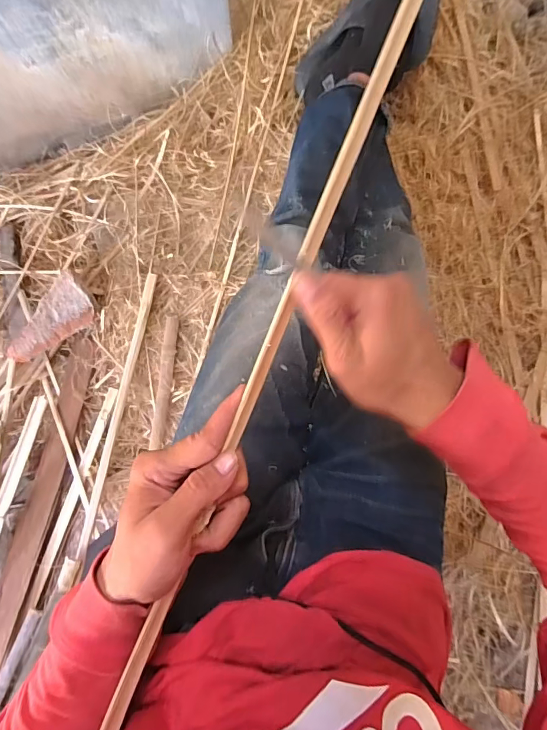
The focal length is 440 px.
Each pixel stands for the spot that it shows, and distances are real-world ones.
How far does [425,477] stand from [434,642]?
0.540ft

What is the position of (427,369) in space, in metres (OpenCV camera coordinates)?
(0.104, 0.003, 0.298)

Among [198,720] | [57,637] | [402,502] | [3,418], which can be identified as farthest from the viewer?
[3,418]

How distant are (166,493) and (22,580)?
0.65 metres

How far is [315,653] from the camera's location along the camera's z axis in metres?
0.37

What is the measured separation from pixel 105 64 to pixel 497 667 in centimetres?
123.4

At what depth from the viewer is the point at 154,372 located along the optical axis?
0.81 metres

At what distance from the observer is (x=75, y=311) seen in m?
0.79

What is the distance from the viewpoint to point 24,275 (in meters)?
0.84

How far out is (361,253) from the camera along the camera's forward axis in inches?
25.65

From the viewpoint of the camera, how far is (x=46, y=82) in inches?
29.44

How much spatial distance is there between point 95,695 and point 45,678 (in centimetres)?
3.8

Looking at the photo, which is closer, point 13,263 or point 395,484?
point 395,484

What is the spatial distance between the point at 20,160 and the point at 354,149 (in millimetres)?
878

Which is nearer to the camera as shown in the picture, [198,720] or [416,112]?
[198,720]

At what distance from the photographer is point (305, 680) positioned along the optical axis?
350 millimetres

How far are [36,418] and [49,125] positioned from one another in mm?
563

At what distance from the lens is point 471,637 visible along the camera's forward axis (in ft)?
2.49

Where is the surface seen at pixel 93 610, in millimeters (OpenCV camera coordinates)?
(-119, 161, 286)

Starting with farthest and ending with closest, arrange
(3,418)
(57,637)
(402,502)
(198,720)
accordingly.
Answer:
1. (3,418)
2. (402,502)
3. (198,720)
4. (57,637)

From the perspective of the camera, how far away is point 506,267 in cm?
83.6

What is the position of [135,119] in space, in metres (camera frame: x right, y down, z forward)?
(-0.269, -0.476, 0.845)

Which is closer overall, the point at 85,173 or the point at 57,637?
the point at 57,637
